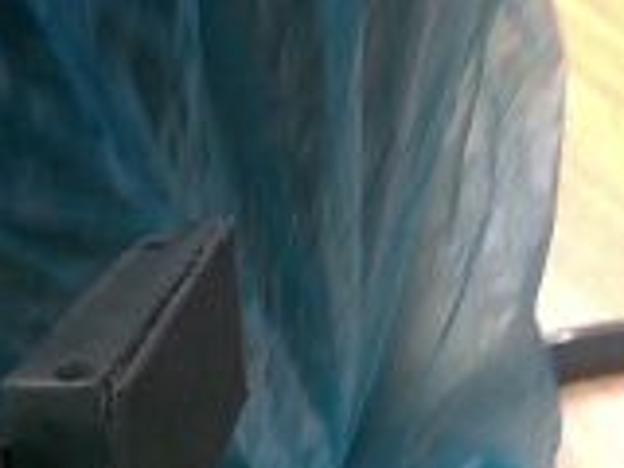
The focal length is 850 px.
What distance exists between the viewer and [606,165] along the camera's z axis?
403 millimetres

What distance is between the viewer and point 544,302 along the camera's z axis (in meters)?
0.358

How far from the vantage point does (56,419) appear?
2.66 inches

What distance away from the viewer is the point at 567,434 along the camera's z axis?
1.045 feet

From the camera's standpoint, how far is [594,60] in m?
0.453

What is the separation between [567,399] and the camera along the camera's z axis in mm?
328
